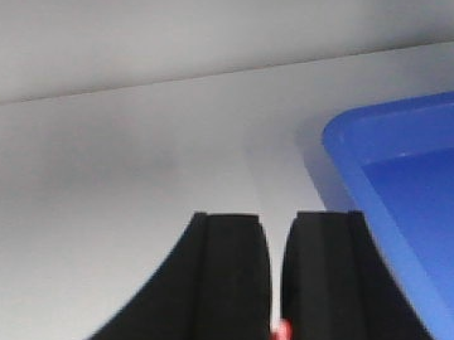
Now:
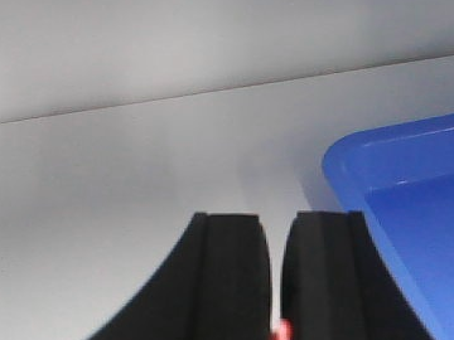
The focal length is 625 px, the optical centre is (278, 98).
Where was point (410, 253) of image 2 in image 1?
[404, 220]
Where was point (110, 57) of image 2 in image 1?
[118, 40]
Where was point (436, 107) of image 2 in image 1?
[431, 89]
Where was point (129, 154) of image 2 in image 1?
[137, 131]
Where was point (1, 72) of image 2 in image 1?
[15, 53]
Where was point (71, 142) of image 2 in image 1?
[82, 120]
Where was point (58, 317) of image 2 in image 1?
[74, 276]
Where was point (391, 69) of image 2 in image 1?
[388, 54]
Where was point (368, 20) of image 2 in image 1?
[367, 7]
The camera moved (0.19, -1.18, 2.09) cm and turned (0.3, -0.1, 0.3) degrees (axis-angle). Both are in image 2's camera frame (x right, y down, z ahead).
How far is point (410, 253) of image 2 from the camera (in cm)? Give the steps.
In image 1: (404, 220)
Lens distortion: small
Corrected for the turn = (404, 220) rotated by (-0.3, 0.1, -0.3) degrees = (406, 223)
Parallax in y = 223 - 253 = -30 px
Pixels from centre = 223 - 98 = 125 px
Depth = (focal length * move down - pixels from centre * move ahead) / parallax = (625 * (-1.18) - 125 * 2.09) / (-30) = (-737.5 - 261.25) / (-30) = -998.75 / (-30) = 33.3 cm
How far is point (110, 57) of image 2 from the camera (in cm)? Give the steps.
In image 1: (118, 40)
Lens distortion: small
Corrected for the turn = (118, 40) rotated by (-0.3, 0.1, -0.3) degrees = (119, 44)
Parallax in y = 44 - 57 = -13 px
Pixels from centre = 44 - 98 = -54 px
Depth = (focal length * move down - pixels from centre * move ahead) / parallax = (625 * (-1.18) - (-54) * 2.09) / (-13) = (-737.5 - (-112.86)) / (-13) = -624.64 / (-13) = 48.0 cm
